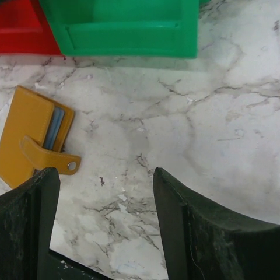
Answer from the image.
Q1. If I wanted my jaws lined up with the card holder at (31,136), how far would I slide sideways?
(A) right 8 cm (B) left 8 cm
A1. B

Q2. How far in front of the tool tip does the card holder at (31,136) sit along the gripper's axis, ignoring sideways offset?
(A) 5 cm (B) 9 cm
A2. B

